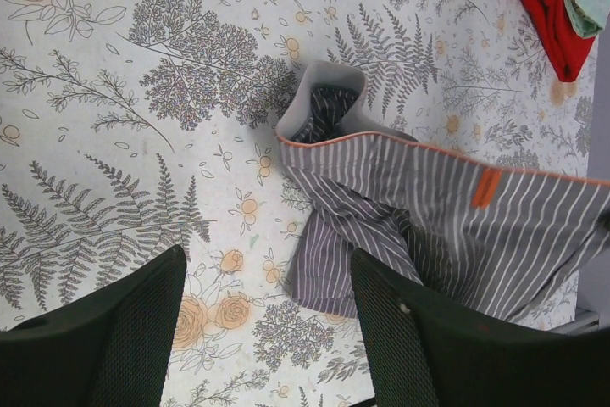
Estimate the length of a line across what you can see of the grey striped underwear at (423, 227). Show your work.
True size: about 19.8 cm
Edges: (287, 170), (560, 284)
Apparent size = sqrt((560 - 287)^2 + (284 - 170)^2) = 296 px
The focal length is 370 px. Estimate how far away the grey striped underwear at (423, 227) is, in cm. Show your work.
Distance from the camera = focal length * true size / apparent size = 370 * 19.8 / 296 = 24.8 cm
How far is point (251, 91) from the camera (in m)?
0.274
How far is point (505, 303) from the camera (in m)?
0.253
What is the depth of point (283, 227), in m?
0.297
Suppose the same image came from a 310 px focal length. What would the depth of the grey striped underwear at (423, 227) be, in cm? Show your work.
Distance from the camera = focal length * true size / apparent size = 310 * 19.8 / 296 = 20.7 cm
